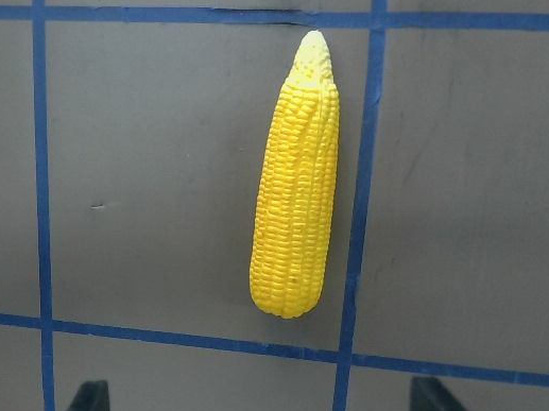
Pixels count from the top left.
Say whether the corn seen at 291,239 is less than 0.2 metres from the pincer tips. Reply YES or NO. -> YES
